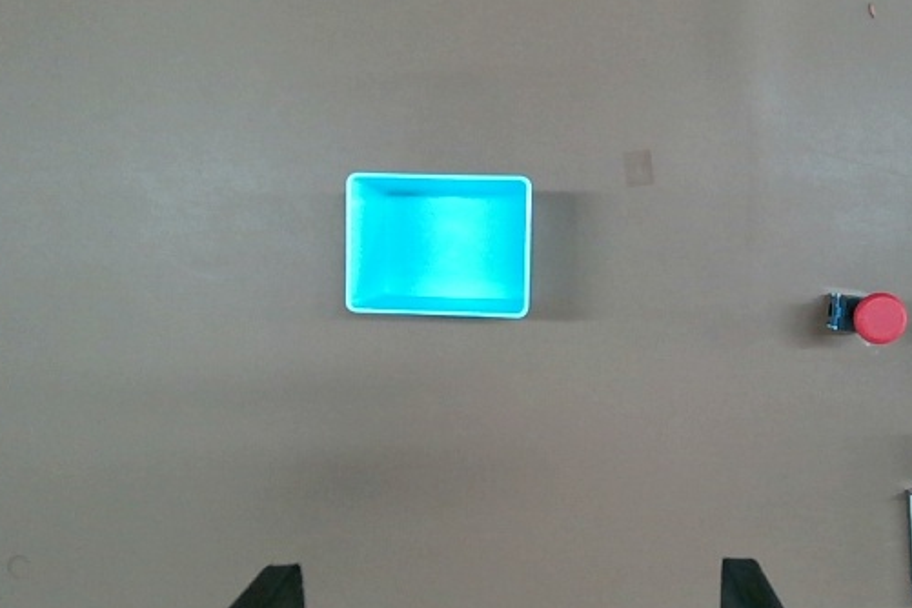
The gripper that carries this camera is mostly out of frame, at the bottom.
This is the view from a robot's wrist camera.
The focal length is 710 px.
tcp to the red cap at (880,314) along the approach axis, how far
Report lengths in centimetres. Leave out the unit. 36.2
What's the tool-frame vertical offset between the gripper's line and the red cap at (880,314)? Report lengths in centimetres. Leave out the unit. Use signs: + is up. 2.9
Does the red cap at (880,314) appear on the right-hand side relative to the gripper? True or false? true
